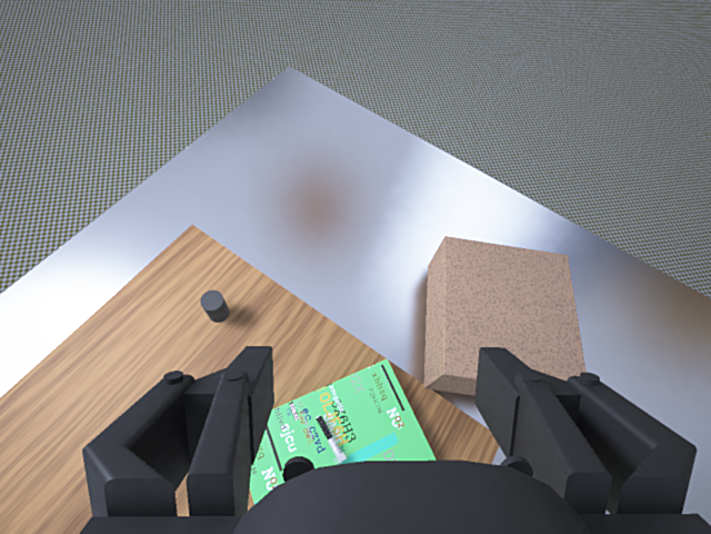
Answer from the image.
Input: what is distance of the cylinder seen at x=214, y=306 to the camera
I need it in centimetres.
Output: 41.7 centimetres.
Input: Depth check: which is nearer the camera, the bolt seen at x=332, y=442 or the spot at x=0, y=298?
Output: The bolt seen at x=332, y=442.
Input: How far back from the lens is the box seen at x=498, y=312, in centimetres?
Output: 41.0 centimetres.
